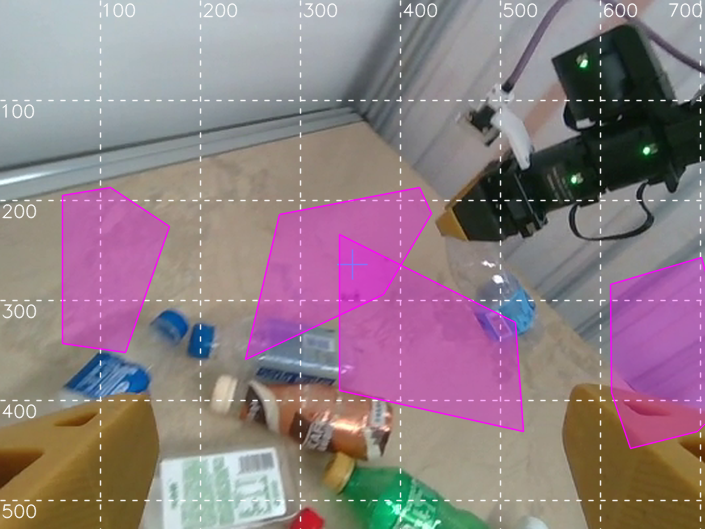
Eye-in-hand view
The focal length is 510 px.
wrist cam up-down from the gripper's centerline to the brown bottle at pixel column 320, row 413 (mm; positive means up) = -279
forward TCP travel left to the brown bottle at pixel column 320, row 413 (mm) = 264
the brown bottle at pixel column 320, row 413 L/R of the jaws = left
